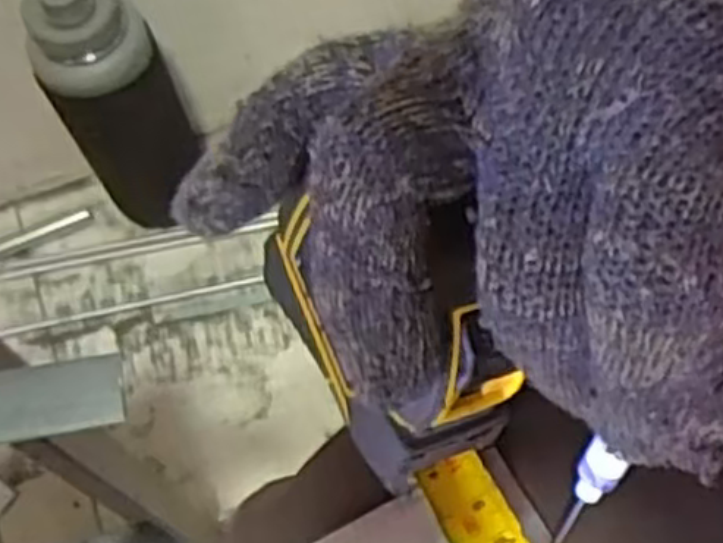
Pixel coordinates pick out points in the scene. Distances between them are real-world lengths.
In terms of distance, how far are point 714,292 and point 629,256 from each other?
0.051 feet

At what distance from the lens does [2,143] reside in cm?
94.8

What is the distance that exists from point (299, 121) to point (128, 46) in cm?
60.2

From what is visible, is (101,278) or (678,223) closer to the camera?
(678,223)

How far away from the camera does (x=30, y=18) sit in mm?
751

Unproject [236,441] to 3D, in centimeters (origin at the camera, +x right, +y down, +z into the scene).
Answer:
(-10.8, 14.9, 89.8)

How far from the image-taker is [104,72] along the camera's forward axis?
78.9cm

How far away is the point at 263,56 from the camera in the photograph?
0.998m

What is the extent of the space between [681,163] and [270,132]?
0.097 metres

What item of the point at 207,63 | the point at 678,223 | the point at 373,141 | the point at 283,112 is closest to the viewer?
the point at 678,223

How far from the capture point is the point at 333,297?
0.646 ft

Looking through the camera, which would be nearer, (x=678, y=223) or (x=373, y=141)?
(x=678, y=223)

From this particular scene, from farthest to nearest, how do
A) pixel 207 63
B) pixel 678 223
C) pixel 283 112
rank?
pixel 207 63 > pixel 283 112 > pixel 678 223

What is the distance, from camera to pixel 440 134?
7.63 inches

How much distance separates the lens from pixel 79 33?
2.501 feet

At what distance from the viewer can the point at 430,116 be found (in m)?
0.194

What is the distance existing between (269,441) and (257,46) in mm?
370

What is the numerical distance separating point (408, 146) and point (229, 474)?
730 mm

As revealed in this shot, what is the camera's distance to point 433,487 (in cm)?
24.5

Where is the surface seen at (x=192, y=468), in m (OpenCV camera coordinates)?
(-0.145, 0.171, 0.888)

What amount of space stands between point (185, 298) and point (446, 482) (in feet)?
2.434

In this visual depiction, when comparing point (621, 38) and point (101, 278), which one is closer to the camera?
point (621, 38)

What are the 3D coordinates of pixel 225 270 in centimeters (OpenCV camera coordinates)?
(-12.7, 0.0, 97.1)
